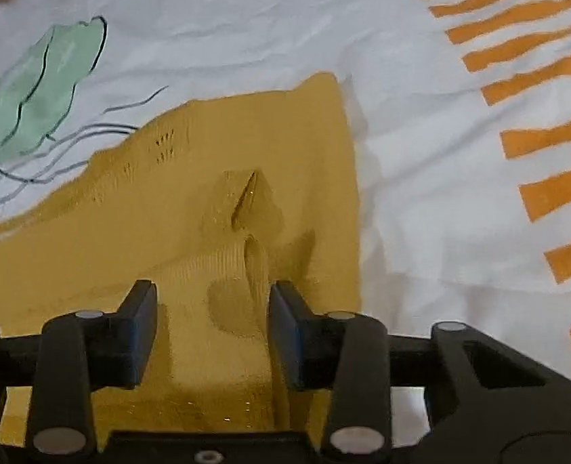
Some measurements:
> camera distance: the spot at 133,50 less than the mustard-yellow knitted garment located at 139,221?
No.
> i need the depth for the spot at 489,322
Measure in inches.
Roughly 6.2 inches.
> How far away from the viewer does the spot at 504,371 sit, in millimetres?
Roughly 82 millimetres.
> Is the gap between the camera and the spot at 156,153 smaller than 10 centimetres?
No.
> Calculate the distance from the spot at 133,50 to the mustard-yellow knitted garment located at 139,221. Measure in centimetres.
Somewhere around 21.2 centimetres.
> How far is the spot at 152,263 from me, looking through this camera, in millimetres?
224 millimetres from the camera.
